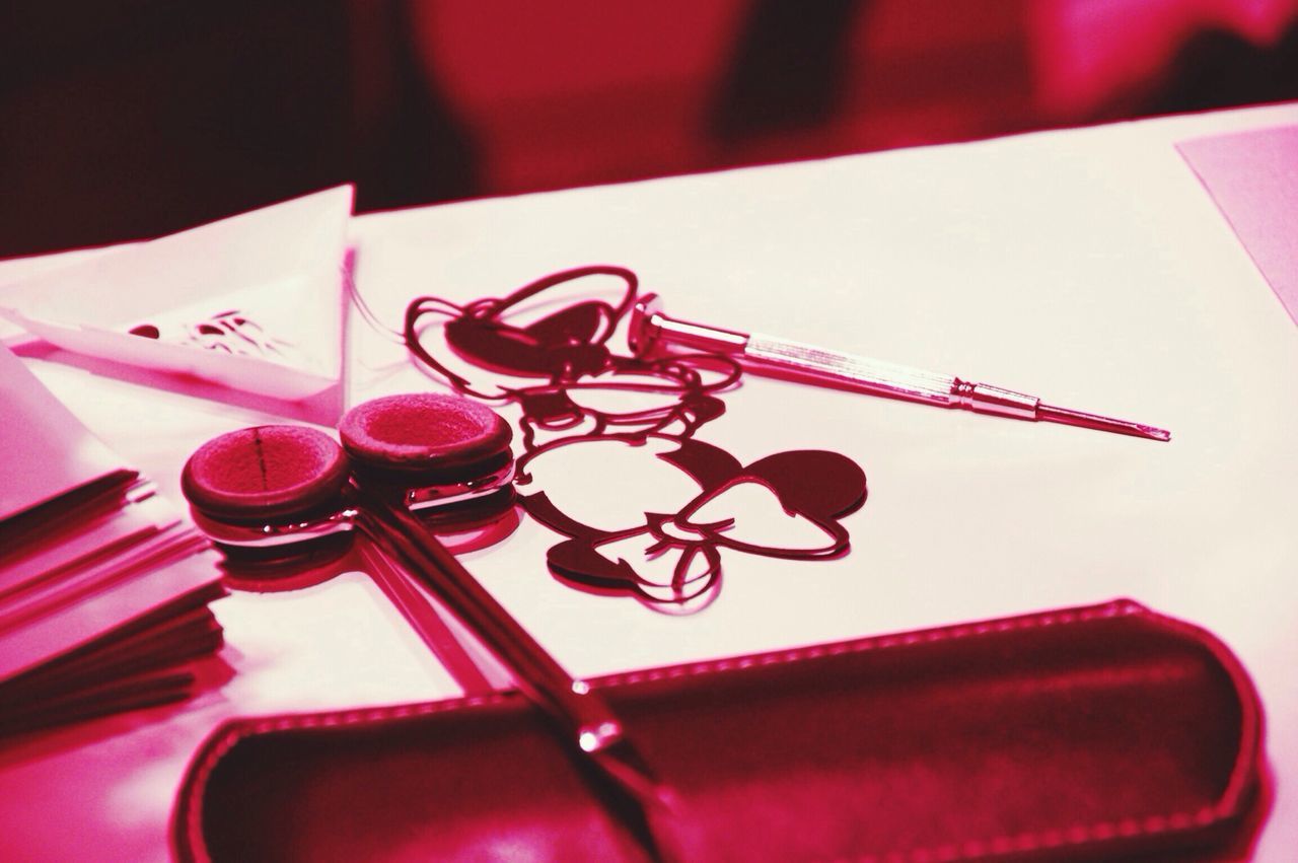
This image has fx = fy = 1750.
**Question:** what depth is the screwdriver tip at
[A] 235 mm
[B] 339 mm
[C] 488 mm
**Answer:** B

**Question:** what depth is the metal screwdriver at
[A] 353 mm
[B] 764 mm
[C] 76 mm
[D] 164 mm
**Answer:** A

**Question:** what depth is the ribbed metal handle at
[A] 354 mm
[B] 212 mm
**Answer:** A

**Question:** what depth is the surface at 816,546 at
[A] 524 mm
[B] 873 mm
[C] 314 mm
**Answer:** C

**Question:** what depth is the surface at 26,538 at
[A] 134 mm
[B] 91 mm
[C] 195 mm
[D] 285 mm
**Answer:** D

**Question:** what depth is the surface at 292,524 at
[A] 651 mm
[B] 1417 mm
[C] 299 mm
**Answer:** C

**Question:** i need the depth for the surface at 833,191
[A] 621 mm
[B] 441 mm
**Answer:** B

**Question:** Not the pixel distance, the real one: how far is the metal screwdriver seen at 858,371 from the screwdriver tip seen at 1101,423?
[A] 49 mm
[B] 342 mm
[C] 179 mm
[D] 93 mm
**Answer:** A

